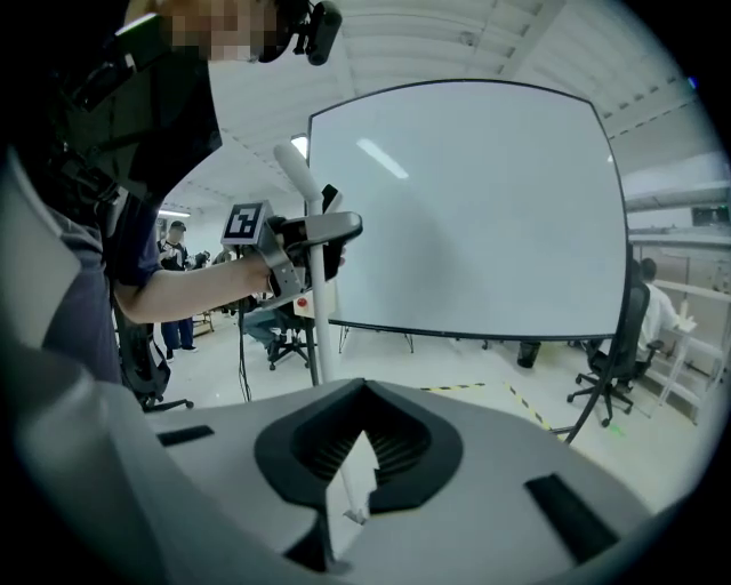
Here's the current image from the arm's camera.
**How much distance separates the camera from the spot at pixel column 219, row 176?
A. 44.6 inches
B. 95.4 inches**
B

**Need depth of the spot at pixel column 484, row 208 from the camera.
A. 15.7 inches
B. 7.4 inches**
A

**Which is the far one, the spot at pixel column 363, row 306 or the spot at pixel column 316, row 369?
A. the spot at pixel column 316, row 369
B. the spot at pixel column 363, row 306**
A

